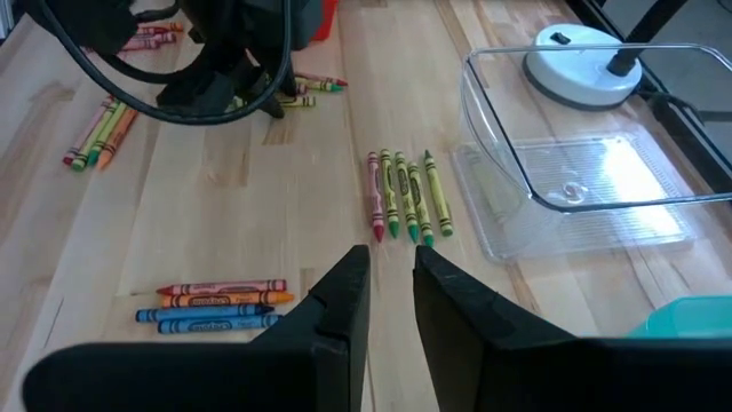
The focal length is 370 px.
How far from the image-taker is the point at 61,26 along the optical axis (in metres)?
0.205

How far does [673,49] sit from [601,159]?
0.524 ft

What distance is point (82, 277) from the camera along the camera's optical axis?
10.60 inches

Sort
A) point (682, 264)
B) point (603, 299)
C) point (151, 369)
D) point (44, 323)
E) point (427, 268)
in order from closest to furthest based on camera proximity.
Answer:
point (151, 369)
point (427, 268)
point (44, 323)
point (603, 299)
point (682, 264)

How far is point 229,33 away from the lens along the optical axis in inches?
10.97

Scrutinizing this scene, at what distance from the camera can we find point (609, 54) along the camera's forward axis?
0.430m

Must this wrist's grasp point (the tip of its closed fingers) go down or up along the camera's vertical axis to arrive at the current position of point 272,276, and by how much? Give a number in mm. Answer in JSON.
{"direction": "down", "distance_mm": 37}

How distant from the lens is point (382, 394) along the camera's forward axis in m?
0.242

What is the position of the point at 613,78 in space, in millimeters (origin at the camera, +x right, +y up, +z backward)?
(279, 138, -411)

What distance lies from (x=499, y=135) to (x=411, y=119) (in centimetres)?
15.3

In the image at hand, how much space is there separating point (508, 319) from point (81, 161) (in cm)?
37.4

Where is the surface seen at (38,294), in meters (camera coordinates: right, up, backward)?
(-0.229, -0.065, -0.260)

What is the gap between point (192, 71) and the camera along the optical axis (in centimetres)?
27.8

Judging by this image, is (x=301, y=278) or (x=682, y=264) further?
(x=682, y=264)

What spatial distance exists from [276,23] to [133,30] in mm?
94

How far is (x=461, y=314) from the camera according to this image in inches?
2.80

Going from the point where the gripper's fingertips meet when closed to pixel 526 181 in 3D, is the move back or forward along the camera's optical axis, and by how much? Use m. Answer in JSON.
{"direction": "forward", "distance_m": 0.112}

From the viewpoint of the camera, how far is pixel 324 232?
1.005 ft

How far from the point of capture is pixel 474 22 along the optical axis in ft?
1.666

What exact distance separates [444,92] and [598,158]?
0.572ft

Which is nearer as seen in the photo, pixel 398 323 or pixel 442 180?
pixel 398 323

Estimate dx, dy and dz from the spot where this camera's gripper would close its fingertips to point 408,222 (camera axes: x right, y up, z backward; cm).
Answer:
(2.7, 0.2, -20.1)

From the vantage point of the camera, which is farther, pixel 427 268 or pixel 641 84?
pixel 641 84

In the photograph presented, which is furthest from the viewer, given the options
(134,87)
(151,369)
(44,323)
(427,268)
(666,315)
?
(134,87)

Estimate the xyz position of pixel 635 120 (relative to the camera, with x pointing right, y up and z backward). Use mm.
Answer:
(308, 92, -418)

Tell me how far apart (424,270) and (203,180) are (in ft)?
0.931

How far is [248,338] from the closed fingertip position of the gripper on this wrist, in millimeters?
186
